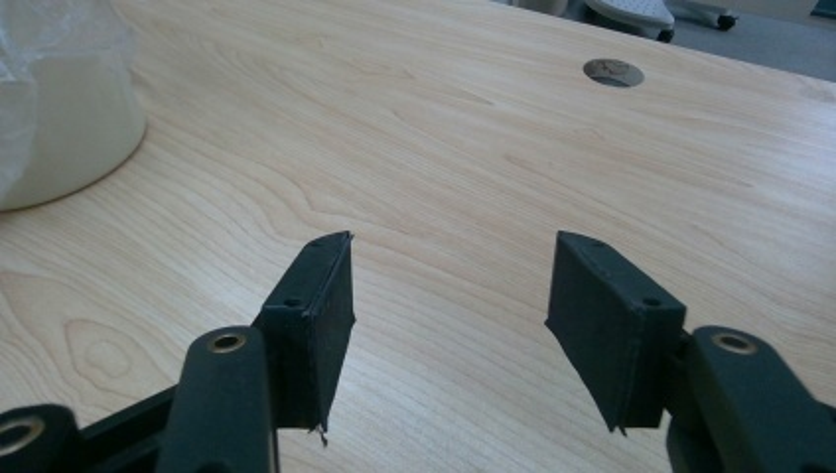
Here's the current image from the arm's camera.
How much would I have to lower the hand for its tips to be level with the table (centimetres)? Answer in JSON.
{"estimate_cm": 8.8}
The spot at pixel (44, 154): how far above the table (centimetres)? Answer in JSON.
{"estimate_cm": 3.3}
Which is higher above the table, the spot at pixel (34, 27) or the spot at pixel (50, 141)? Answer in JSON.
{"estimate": "spot at pixel (34, 27)"}
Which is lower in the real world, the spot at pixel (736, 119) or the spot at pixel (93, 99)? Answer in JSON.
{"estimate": "spot at pixel (736, 119)"}
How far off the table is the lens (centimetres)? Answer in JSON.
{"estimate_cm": 17.6}
